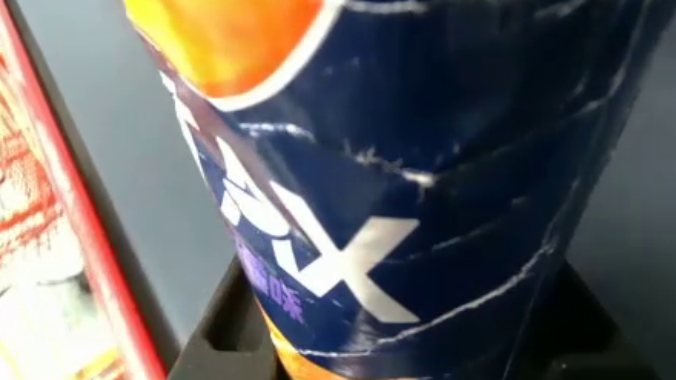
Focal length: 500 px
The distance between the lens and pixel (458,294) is 61mm.
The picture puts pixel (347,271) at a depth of 58mm.
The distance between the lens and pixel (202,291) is 223mm.
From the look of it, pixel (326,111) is 44mm from the camera.
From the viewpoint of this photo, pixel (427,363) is 72mm away.
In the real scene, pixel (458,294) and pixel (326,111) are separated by 30mm, point to point.
